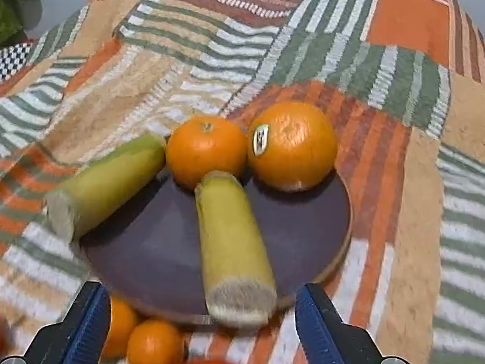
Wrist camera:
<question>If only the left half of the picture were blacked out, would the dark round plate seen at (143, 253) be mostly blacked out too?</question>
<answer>yes</answer>
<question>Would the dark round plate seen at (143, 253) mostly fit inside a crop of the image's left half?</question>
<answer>yes</answer>
